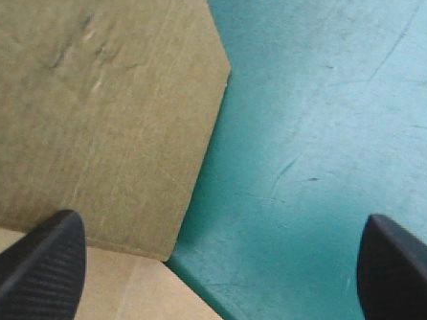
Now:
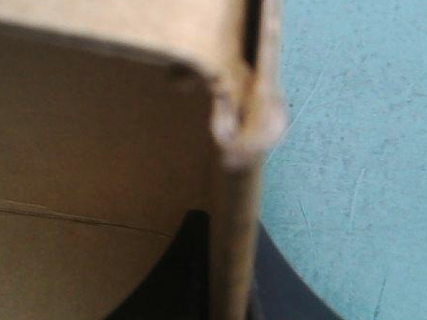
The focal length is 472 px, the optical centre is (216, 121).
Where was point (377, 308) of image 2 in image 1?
[405, 32]
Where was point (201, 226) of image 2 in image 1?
on the gripper
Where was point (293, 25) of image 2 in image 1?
out of view
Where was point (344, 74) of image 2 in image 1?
out of view
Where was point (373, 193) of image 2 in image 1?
out of view
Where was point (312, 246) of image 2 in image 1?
out of view
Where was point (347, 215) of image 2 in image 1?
out of view
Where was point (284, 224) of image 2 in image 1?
out of view
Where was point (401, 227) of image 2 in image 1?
out of view
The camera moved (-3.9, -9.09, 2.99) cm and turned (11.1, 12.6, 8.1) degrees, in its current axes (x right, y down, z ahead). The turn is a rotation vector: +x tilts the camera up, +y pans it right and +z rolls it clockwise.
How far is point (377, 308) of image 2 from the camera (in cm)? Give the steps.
In image 1: (405, 32)
Lens distortion: small
Corrected for the turn = (405, 32) rotated by (-11.1, -12.6, -8.1) degrees = (283, 110)
Disparity in y = 110 − 308 = -198 px
Pixels from centre = 110 − 121 = -11 px
Depth = (focal length × move down − pixels from centre × move ahead) ÷ disparity = (472 × (-9.09) − (-11) × 2.99) ÷ (-198) = (-4290.48 − (-32.89)) ÷ (-198) = -4257.59 ÷ (-198) = 21.5 cm
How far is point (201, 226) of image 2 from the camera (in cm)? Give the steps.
In image 1: it moves with the camera, so can't triangulate
Depth by eye ≈ 10.9 cm
